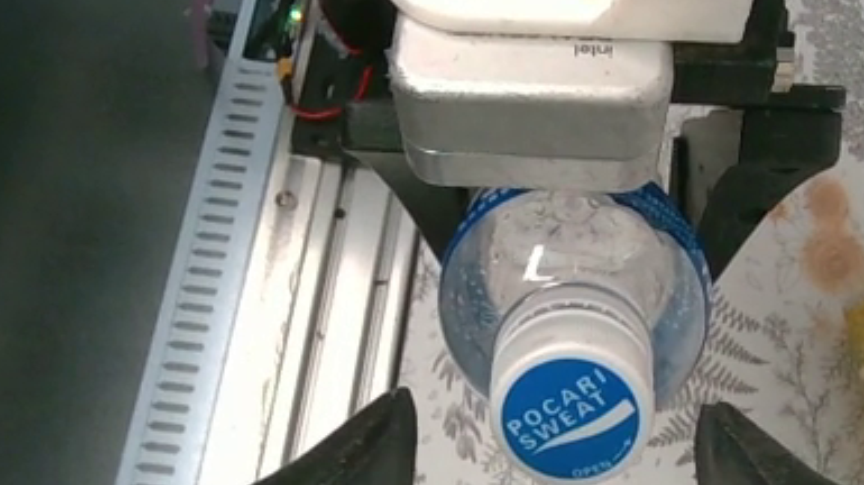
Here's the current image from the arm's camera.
Which of the cap at (573, 394) or the blue-labelled bottle at (573, 293) has the larger y coordinate if y increases upward in the image?
Answer: the blue-labelled bottle
If a crop mistakenly cut the cap at (573, 394) out of the photo, which half was kept, left or right?
Answer: left
